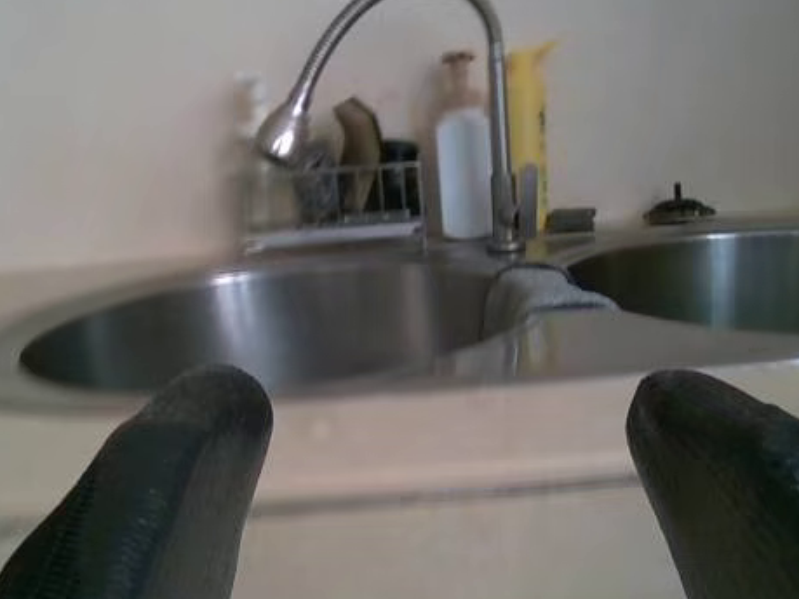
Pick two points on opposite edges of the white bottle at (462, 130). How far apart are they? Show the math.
Real span ≈ 18.9 cm
Endpoints: (460, 52), (465, 237)
Apparent span = √((465 − 460)² + (237 − 52)²) = 185 px
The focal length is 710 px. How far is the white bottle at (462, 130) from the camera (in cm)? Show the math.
Distance = focal length × real span ÷ apparent span = 710 × 18.9 ÷ 185 = 72.5 cm
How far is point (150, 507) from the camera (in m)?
0.064
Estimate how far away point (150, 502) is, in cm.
6.4
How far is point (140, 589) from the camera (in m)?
0.058
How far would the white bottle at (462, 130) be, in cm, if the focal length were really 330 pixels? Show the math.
Distance = focal length × real span ÷ apparent span = 330 × 18.9 ÷ 185 = 33.7 cm
